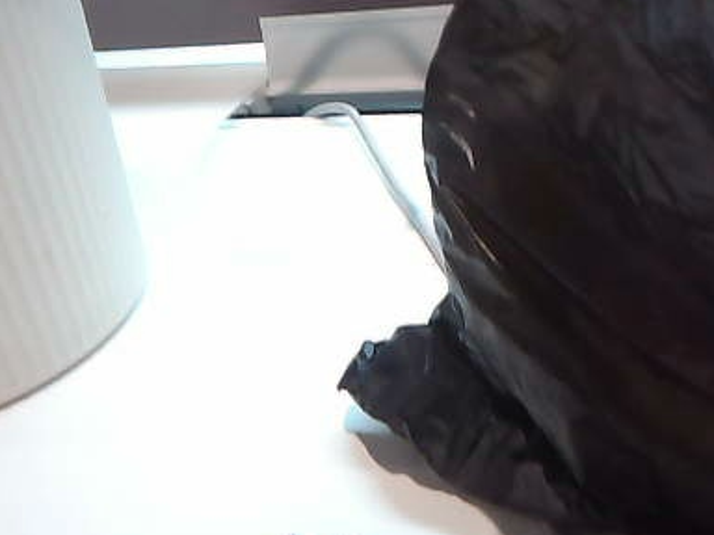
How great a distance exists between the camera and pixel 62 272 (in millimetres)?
397

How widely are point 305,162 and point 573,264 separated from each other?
39.4cm

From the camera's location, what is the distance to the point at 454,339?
30.7 cm

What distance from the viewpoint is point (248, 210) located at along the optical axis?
53.7cm

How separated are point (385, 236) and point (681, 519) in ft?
0.89

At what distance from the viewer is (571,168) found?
20.5cm

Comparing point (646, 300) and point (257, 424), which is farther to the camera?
point (257, 424)

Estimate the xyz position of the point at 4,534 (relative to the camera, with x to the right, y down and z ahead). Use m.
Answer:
(-0.132, 0.100, 0.330)

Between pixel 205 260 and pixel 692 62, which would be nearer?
pixel 692 62

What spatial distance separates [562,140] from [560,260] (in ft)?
0.10

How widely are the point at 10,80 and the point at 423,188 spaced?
0.827 feet

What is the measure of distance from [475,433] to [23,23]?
0.24m

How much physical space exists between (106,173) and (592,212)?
0.923ft

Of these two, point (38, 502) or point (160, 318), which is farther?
point (160, 318)

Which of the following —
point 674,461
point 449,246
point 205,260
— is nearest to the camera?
point 674,461

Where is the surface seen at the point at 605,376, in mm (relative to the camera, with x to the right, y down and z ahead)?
(63, 28, 213)

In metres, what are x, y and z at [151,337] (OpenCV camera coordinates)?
(-0.103, 0.035, 0.430)

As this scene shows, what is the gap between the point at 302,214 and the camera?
20.47 inches

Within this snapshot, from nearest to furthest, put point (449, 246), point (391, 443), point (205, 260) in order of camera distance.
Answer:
point (449, 246) → point (391, 443) → point (205, 260)

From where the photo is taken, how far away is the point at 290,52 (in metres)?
0.74

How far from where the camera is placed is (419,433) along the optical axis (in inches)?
11.89

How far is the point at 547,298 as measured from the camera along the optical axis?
0.22m

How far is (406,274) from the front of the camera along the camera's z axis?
44.1 cm
